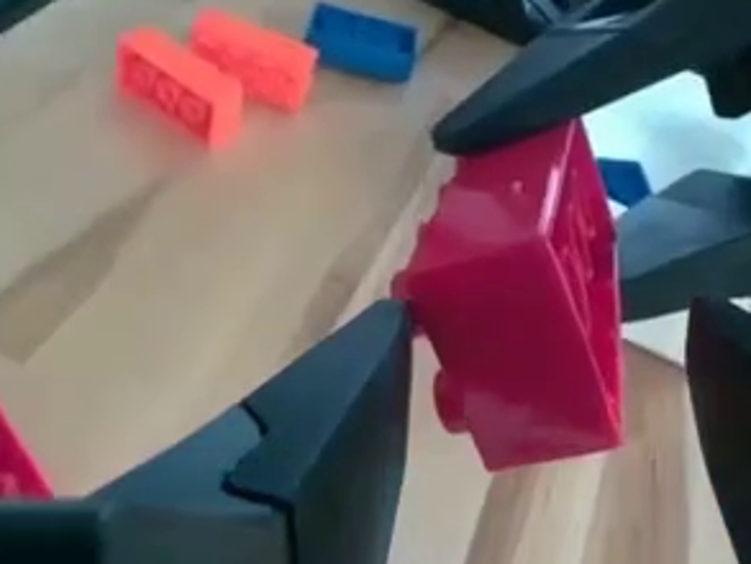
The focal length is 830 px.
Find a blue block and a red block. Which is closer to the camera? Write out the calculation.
Blue block: at (365, 44), depth ~ 48.7 cm
Red block: at (506, 285), depth ~ 10.7 cm
Depths: 10.7 < 48.7
Closer: red block
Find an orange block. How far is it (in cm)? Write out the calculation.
Position in the image: (165, 75)
Edges: (117, 45), (239, 122)
Apparent span = sqrt((239 - 117)**2 + (122 - 45)**2) = 144 px
Actual span ~ 7.1 cm
Distance = focal length * actual span / apparent span = 830 * 7.1 / 144 = 40.9 cm
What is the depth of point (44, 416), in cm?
30.0
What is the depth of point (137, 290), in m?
0.349
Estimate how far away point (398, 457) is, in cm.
9.5
